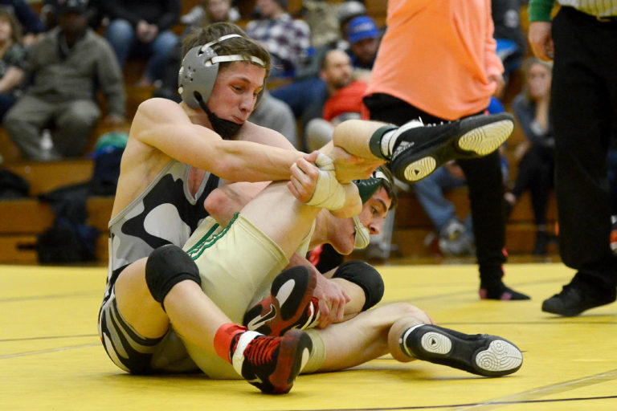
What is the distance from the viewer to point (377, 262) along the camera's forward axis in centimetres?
1447

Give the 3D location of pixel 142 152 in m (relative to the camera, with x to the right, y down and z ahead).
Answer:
(-0.44, -0.14, 5.16)

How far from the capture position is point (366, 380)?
467cm

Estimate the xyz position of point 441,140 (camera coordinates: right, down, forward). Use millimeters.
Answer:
(297, -146, 4372)

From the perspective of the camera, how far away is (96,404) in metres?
4.11

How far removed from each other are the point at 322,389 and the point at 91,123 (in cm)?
1426

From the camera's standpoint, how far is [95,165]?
1686 cm

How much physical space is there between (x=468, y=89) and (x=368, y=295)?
10.5 feet

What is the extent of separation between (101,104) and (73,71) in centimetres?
158

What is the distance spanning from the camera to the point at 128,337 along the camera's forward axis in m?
4.73

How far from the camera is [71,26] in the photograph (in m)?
18.8

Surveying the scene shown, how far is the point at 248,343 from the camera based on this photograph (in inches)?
161

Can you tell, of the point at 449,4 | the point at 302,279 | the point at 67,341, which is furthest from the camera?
the point at 449,4

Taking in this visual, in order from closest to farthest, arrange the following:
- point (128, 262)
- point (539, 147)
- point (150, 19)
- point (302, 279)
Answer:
point (302, 279) → point (128, 262) → point (539, 147) → point (150, 19)

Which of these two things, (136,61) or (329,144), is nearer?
(329,144)

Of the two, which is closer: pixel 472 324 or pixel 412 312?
pixel 412 312

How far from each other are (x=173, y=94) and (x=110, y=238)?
12.2 metres

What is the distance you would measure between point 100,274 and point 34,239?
488 cm

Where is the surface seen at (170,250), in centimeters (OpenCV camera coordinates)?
(-31, 10, 437)

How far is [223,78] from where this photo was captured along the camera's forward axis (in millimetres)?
5246

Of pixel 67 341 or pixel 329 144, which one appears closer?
pixel 329 144

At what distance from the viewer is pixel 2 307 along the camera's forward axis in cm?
881

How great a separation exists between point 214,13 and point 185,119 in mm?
13334
